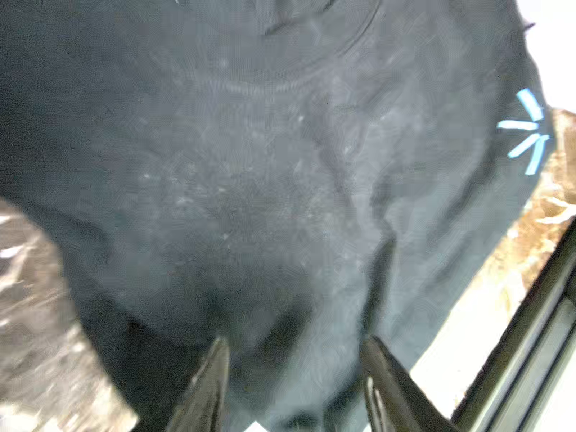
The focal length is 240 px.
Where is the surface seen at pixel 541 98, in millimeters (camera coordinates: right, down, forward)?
(206, -90, 189)

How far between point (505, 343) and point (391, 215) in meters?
0.137

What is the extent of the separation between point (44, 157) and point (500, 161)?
0.879ft

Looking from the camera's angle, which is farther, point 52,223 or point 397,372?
point 52,223

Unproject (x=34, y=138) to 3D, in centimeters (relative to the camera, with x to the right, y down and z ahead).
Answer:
(-10.5, -3.0, 10.2)

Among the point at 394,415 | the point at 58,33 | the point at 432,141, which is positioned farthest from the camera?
the point at 432,141

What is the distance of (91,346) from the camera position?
0.357 ft

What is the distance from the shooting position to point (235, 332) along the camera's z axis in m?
0.125

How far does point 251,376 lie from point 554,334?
23.5 centimetres

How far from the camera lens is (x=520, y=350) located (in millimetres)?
175

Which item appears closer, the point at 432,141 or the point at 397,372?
the point at 397,372

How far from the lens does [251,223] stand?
125mm

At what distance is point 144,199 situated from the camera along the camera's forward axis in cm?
11.3

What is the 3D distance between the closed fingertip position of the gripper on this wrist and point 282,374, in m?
0.046

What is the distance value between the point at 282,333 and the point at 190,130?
108 millimetres

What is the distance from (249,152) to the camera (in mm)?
124

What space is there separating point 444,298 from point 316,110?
14.3 centimetres

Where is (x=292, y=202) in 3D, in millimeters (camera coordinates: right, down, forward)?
(2, -7, 131)

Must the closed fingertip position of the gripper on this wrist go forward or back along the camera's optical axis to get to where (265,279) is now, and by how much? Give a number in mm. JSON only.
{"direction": "forward", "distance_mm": 31}

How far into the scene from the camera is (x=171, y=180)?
0.116 metres

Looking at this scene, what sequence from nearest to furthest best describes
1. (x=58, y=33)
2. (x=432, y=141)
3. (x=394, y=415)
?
(x=394, y=415)
(x=58, y=33)
(x=432, y=141)

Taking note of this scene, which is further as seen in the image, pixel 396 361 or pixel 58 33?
pixel 58 33

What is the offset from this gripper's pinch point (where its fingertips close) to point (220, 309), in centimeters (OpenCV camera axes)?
(-3.6, -0.5, 2.7)

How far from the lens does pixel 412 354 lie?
15.4cm

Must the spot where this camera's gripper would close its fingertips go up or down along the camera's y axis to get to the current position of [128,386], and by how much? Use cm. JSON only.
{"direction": "down", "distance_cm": 2.4}

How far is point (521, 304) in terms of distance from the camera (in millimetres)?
186

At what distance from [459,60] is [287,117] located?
13.3 cm
